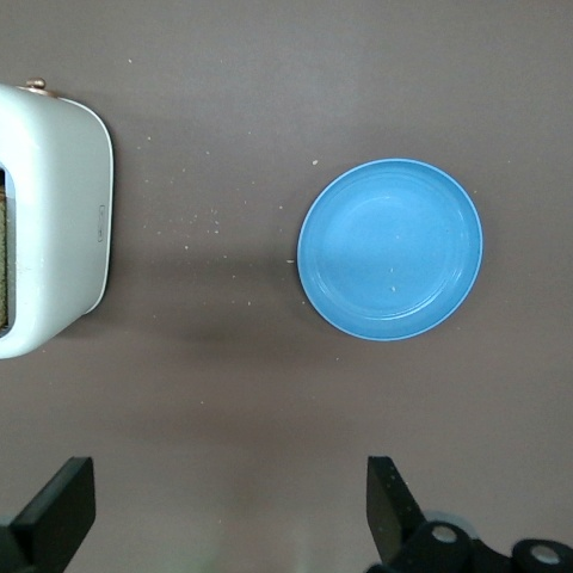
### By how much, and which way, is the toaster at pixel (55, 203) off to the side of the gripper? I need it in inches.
Should be 6.1 in left.

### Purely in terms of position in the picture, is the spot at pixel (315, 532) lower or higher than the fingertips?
The spot at pixel (315, 532) is lower in the picture.

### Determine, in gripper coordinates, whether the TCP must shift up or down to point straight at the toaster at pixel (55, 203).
Move the gripper up.

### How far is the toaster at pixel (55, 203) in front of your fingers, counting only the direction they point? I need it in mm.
Approx. 214 mm.

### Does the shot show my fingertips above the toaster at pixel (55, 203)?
No.

